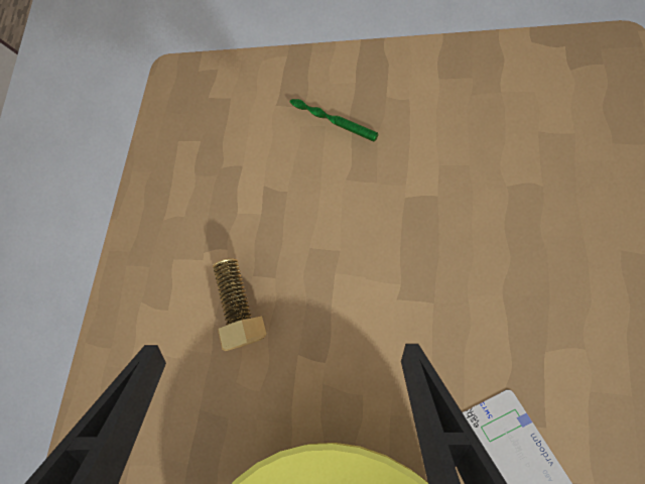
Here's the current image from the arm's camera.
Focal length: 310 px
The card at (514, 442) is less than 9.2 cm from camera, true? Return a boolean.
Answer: False
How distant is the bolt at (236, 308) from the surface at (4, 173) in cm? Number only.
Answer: 32.8
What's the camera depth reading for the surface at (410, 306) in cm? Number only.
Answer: 22.6
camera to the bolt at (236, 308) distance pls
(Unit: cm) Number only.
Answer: 22.6
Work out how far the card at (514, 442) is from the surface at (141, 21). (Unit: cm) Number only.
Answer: 52.1
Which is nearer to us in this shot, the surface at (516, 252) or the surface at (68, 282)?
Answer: surface at (516, 252)
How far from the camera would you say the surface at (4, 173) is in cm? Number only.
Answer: 33.8
